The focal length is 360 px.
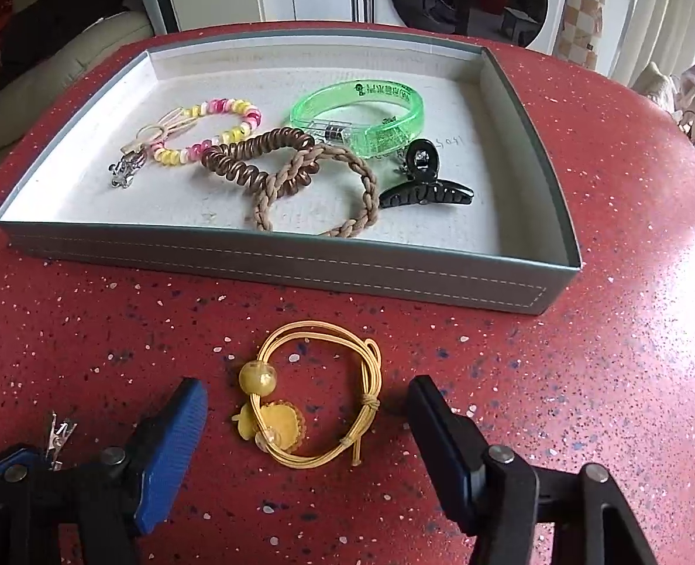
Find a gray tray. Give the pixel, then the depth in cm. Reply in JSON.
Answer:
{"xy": [291, 267], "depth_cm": 13.3}

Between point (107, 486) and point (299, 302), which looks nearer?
point (107, 486)

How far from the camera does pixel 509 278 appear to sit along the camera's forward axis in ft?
0.397

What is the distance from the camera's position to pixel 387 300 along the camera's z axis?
146 millimetres

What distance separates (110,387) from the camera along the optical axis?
0.122 m

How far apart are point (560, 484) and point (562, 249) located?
0.093m

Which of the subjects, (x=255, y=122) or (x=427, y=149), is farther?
(x=255, y=122)

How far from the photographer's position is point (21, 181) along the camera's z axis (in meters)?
0.144

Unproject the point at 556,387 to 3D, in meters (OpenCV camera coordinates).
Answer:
(0.088, 0.042, 0.127)

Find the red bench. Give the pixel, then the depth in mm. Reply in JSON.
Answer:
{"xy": [607, 361], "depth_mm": 132}

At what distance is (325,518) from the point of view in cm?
10.2

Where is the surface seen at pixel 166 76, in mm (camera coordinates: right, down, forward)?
(-159, -191, 260)

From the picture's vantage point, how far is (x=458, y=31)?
90.1cm

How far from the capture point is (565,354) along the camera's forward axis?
134mm

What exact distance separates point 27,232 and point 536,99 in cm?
37.2

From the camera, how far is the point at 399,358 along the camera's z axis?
0.438 feet

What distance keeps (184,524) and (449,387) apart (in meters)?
0.110

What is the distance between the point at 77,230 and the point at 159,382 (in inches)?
3.08

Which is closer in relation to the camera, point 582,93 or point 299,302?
point 299,302

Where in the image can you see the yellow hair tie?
(315,396)
